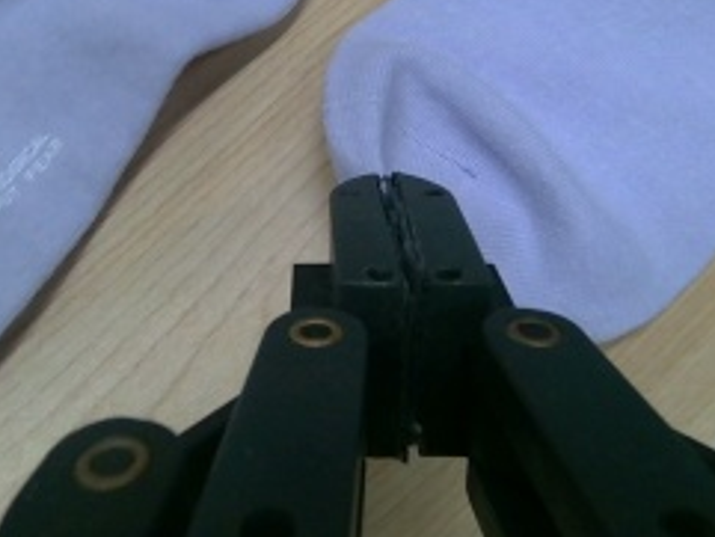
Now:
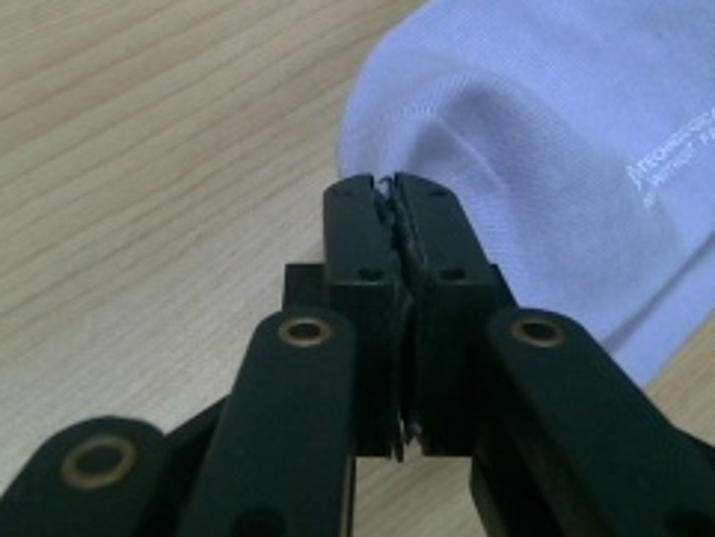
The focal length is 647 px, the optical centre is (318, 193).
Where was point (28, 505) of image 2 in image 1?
on the gripper
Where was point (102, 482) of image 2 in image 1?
on the gripper
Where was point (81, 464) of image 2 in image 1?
on the gripper
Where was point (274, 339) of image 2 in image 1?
on the gripper
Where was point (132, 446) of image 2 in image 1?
on the gripper
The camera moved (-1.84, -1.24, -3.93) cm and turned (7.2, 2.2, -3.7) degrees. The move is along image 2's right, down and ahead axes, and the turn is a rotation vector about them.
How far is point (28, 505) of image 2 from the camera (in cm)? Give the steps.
Match in image 1: it moves with the camera, so can't triangulate
Depth by eye ≈ 5.2 cm
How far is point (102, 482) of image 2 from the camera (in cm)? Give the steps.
Match in image 1: it moves with the camera, so can't triangulate
Depth by eye ≈ 5.5 cm
